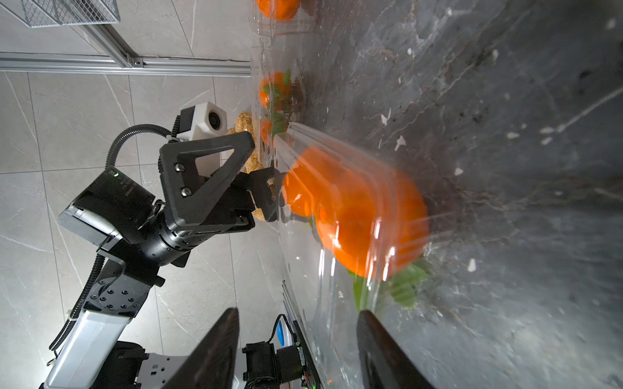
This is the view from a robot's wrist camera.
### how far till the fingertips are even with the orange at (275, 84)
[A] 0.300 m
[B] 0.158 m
[A] 0.300 m

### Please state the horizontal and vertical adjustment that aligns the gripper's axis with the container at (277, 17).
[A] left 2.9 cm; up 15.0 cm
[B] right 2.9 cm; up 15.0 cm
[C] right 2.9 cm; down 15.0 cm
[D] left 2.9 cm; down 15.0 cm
[A] left 2.9 cm; up 15.0 cm

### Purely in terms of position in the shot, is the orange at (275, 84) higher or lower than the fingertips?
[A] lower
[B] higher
[B] higher

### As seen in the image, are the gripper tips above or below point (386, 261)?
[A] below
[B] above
[A] below

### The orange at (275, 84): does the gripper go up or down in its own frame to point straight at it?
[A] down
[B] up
[B] up

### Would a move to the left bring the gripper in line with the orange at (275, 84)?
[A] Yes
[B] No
[A] Yes

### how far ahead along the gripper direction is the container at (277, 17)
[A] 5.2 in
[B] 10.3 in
[B] 10.3 in

